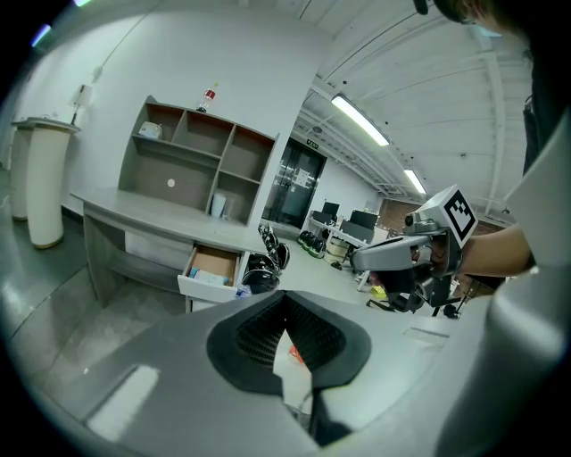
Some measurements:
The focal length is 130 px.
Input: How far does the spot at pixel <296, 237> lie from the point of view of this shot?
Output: I'd say 3.92 metres.
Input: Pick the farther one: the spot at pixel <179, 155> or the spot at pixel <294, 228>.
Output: That's the spot at pixel <294, 228>.
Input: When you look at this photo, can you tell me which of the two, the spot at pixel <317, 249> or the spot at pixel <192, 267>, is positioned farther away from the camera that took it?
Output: The spot at pixel <317, 249> is more distant.
